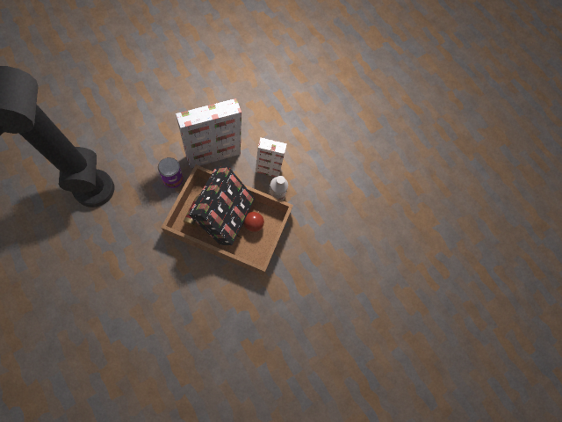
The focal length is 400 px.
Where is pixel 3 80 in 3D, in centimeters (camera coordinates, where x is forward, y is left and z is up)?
(88.8, 62.1, 29.2)

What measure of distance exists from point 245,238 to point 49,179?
735 millimetres

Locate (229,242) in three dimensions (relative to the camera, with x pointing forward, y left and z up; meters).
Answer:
(1.328, 0.172, -0.104)

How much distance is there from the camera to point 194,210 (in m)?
1.257

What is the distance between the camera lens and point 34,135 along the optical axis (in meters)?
1.008

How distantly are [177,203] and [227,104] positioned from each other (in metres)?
0.379

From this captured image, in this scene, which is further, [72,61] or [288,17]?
[288,17]

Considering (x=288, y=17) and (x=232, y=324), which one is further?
(x=288, y=17)

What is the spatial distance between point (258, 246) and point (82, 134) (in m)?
0.793

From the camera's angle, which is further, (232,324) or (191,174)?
(191,174)

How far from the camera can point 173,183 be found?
4.676 ft

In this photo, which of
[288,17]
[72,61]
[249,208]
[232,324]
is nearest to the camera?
[232,324]

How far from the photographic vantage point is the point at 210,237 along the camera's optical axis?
4.647 ft

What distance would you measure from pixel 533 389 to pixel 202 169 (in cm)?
137.7

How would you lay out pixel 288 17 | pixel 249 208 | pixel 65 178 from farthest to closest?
pixel 288 17 > pixel 249 208 > pixel 65 178

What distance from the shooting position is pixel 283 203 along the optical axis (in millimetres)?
1414

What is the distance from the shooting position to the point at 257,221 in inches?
54.43

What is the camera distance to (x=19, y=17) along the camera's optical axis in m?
1.653

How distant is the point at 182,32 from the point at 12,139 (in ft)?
2.609

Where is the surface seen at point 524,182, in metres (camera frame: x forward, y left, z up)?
(1.642, -1.007, 0.118)

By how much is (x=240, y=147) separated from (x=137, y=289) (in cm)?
62.1

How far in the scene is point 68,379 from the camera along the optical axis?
4.003ft

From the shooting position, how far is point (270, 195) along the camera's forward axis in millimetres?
1454
